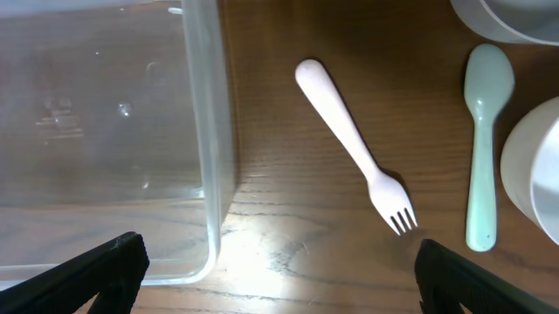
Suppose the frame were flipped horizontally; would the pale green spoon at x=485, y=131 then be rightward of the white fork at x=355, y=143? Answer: No
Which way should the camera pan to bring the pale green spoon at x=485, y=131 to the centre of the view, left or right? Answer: Right
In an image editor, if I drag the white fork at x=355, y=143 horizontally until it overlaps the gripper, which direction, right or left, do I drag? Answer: Left
